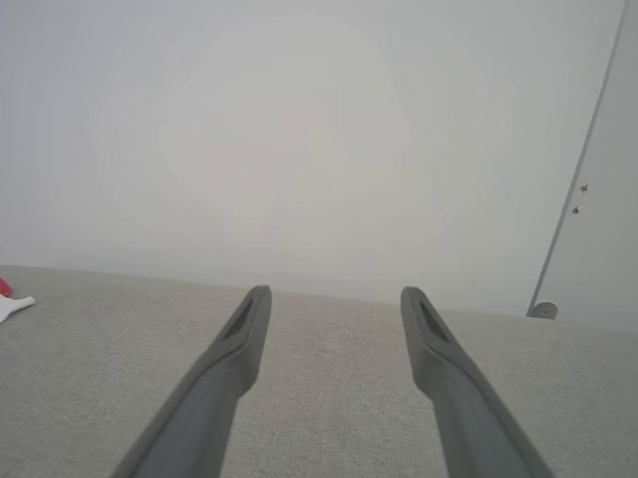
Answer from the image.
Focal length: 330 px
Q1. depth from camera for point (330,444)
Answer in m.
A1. Approximately 0.229 metres.

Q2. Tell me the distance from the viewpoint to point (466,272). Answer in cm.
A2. Approximately 50.4 centimetres.

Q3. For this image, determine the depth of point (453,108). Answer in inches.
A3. Approximately 16.4 inches.

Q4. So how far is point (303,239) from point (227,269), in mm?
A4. Approximately 158 millimetres.

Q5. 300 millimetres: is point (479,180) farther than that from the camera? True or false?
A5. True.

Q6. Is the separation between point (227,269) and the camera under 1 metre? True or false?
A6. True.

